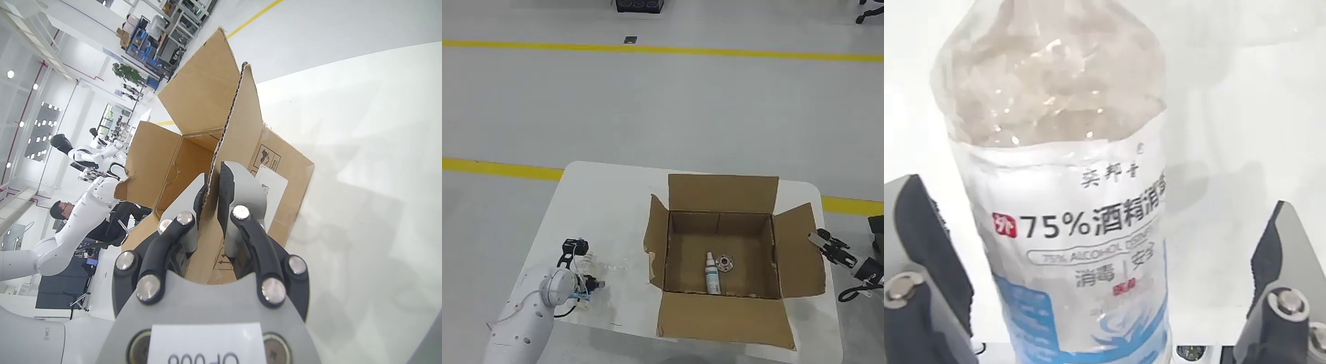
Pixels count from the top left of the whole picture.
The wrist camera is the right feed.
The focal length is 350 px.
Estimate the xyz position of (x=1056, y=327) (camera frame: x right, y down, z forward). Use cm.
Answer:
(-1.4, 4.2, 10.0)

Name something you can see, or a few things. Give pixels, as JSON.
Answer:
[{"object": "clear bottle", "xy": [1058, 93]}]

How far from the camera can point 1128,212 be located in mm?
87

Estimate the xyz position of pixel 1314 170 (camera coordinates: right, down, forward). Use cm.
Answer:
(9.3, -0.5, 15.5)

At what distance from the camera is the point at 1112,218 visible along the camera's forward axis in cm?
8.6

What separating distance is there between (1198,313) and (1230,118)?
4.36 inches

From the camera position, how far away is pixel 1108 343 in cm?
10.3

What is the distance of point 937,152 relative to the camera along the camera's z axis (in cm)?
14.9

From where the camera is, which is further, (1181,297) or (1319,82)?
(1181,297)

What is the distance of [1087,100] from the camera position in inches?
3.08

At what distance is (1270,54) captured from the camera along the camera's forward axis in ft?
0.432

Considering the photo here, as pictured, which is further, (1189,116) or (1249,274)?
(1249,274)

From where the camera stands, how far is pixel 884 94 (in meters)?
0.137

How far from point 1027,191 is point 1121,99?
31mm

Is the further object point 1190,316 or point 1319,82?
point 1190,316

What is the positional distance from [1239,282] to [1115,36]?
15.1cm

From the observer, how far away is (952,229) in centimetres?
16.8

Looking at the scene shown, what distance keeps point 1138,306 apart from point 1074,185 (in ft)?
0.146
